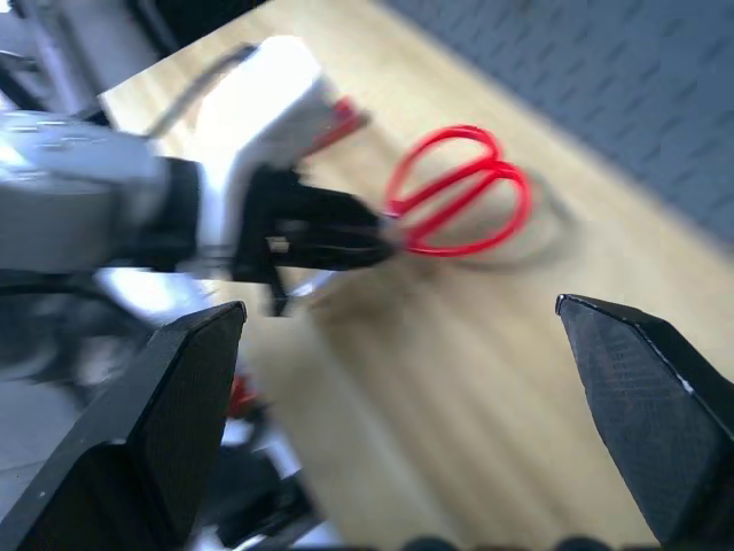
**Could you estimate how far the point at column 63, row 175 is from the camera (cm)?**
18.0 cm.

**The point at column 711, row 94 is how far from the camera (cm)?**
23.5 cm.

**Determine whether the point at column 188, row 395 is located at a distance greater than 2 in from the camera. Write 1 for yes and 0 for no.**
1

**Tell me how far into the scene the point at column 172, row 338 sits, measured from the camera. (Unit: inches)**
3.1 in.

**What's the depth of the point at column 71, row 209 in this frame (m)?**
0.183 m.

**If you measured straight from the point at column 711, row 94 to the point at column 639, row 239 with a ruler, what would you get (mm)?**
93 mm.

